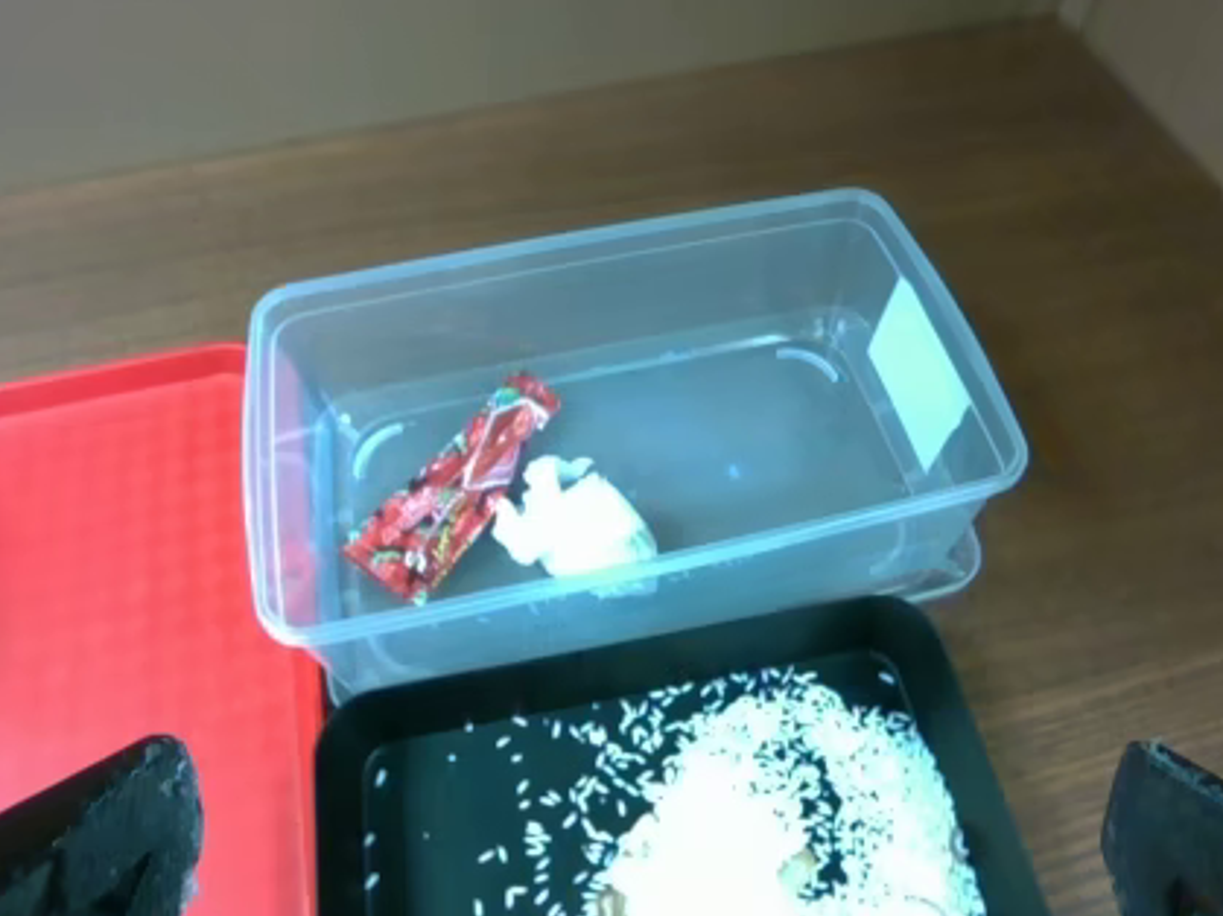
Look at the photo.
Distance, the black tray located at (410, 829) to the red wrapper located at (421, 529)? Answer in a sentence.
The red wrapper located at (421, 529) lies at a distance from the black tray located at (410, 829) of about 13.7 centimeters.
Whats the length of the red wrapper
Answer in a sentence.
In real life, the red wrapper is about 13.0 centimeters long.
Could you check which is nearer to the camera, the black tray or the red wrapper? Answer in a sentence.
For the black tray versus the red wrapper, closer to the camera is the black tray.
